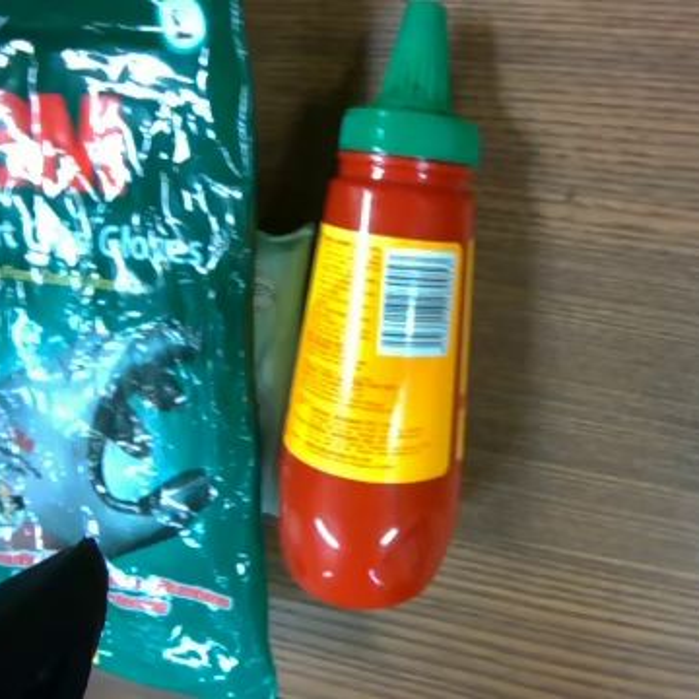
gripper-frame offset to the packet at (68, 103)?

left 10.4cm, up 6.0cm, forward 13.1cm

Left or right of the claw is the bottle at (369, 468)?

left

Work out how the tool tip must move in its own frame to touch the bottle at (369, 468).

left 1.2cm, down 3.8cm, forward 8.2cm

